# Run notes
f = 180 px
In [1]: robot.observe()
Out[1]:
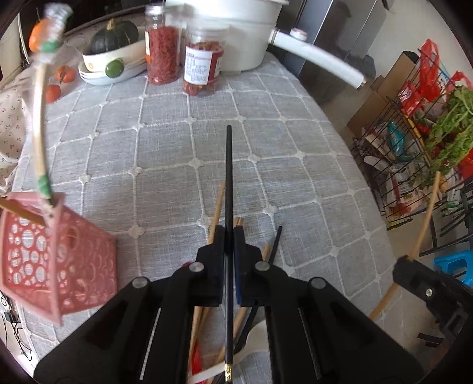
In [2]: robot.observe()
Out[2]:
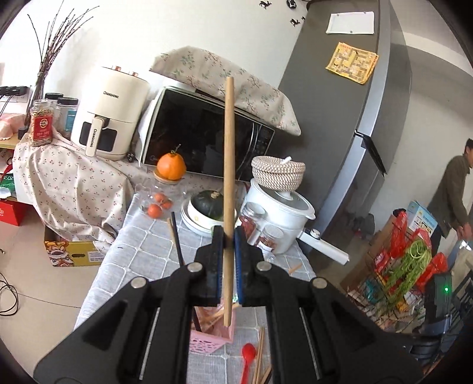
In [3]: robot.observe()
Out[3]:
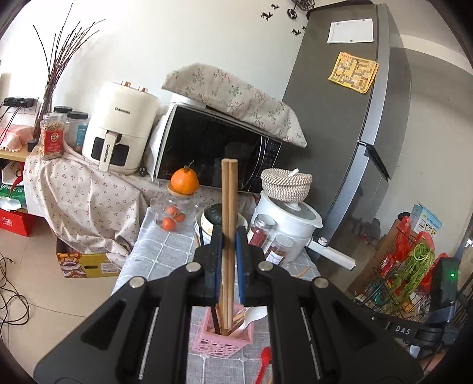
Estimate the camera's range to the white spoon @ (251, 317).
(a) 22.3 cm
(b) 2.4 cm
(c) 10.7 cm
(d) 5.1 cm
a

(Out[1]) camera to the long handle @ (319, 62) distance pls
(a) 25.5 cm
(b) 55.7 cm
a

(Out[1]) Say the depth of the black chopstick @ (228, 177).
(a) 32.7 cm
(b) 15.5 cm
b

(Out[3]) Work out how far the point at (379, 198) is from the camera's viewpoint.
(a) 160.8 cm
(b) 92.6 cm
b

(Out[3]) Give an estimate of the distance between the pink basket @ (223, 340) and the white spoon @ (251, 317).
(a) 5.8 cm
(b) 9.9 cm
a

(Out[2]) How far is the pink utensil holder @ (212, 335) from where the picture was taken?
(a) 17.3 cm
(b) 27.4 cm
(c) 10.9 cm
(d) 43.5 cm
a

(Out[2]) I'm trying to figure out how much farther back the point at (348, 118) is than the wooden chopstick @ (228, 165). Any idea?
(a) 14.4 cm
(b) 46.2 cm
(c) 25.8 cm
b

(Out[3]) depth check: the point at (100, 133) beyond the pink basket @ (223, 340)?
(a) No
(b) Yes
b

